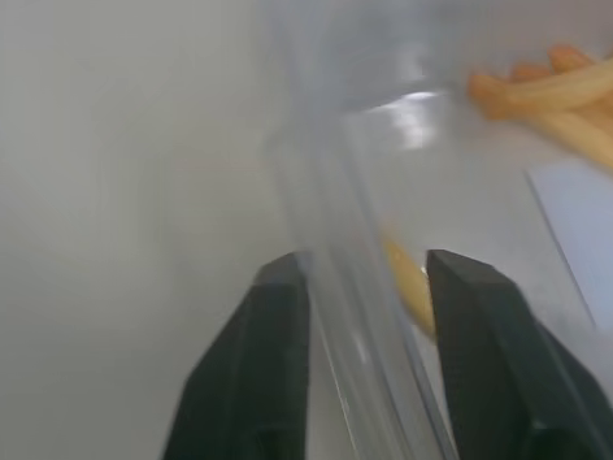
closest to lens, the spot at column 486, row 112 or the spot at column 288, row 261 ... the spot at column 288, row 261
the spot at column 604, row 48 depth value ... 6.1 inches
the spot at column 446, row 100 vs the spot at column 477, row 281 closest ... the spot at column 477, row 281
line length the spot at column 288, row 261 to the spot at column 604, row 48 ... 5.3 inches
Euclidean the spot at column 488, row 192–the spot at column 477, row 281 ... 3.0 inches
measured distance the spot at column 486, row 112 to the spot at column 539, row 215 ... 1.4 inches
